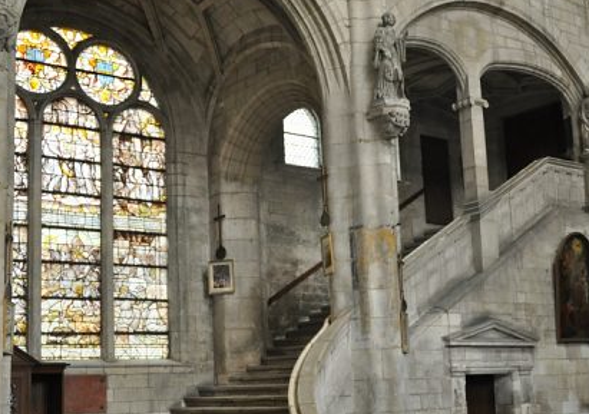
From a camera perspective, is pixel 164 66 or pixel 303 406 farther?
pixel 164 66

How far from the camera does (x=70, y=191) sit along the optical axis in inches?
648

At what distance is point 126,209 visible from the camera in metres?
17.0

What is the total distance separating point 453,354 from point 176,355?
476 cm

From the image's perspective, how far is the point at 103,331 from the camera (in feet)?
53.3

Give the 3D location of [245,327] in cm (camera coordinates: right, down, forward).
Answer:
(-81, 201, 1703)

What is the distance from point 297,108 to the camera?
17374mm

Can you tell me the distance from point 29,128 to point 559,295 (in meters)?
8.93

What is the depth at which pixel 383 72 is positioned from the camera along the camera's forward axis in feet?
47.0

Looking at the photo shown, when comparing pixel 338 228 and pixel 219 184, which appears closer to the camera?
pixel 338 228

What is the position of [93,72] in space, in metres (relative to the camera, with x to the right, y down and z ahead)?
(-3.34, -2.24, 17.15)

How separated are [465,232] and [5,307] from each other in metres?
7.54

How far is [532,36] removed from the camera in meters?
18.4

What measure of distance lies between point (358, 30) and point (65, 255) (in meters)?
5.79

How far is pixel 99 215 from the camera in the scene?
1672 centimetres

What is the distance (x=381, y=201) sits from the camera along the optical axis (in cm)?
1421

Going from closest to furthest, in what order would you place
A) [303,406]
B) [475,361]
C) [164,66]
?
[303,406] < [475,361] < [164,66]

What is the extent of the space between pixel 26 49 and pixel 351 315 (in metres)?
7.02

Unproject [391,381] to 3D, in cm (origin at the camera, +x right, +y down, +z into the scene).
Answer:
(131, 235, 1365)

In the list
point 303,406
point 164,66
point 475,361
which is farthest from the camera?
point 164,66

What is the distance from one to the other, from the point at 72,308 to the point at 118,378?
4.31 ft

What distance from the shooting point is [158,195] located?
17.4 metres
